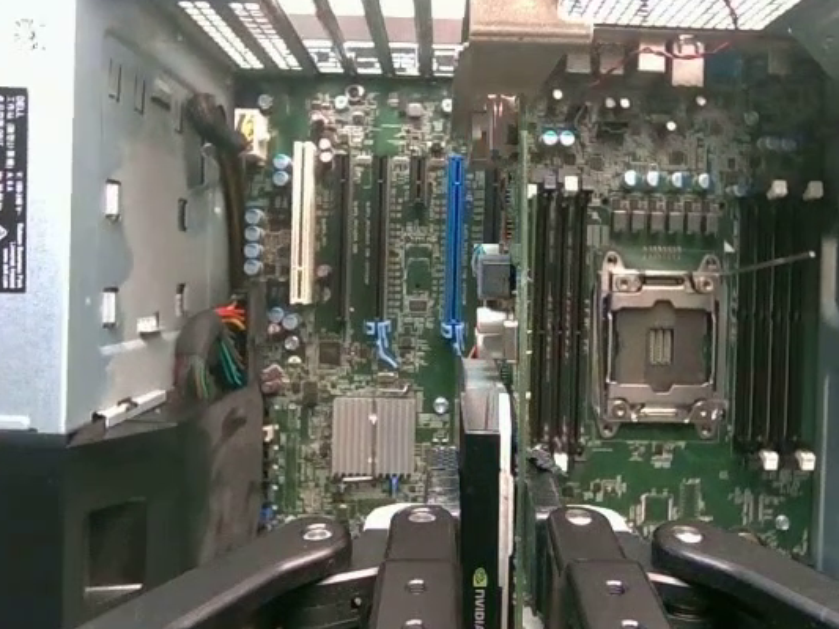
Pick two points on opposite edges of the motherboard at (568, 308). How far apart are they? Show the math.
True span ~ 30.4 cm
Opposite edges: (268, 313), (815, 305)
Span in the image = sqrt((815 - 268)**2 + (313 - 305)**2) = 547 px
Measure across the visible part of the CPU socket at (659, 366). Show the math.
True span ~ 8.3 cm
Opposite edges: (659, 271), (659, 422)
Span in the image = 422 - 271 = 151 px
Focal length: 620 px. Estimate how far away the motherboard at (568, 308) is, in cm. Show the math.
Depth = focal length * true span / span in the image = 620 * 30.4 / 547 = 34.5 cm
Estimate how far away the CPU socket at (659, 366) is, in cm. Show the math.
Depth = focal length * true span / span in the image = 620 * 8.3 / 151 = 34.1 cm
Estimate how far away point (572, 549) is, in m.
0.096
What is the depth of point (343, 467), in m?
0.333
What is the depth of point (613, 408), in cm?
33.9
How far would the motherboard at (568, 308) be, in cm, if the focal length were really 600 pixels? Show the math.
Depth = focal length * true span / span in the image = 600 * 30.4 / 547 = 33.3 cm
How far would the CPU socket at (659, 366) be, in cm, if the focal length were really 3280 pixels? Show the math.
Depth = focal length * true span / span in the image = 3280 * 8.3 / 151 = 180.3 cm
